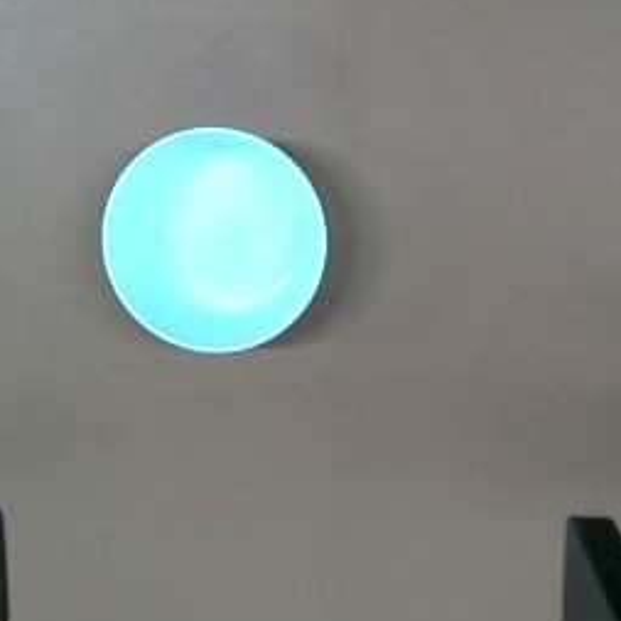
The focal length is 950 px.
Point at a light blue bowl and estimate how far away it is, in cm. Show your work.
Pixel: (212, 236)
Edge pixels: (214, 128), (214, 352)
Size in pixels = 352 − 128 = 224 px
Real size ≈ 12.2 cm
Distance = focal length × real size ÷ size in pixels = 950 × 12.2 ÷ 224 = 51.7 cm
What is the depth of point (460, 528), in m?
0.543
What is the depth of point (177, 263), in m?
0.542
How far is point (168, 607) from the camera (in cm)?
55.9
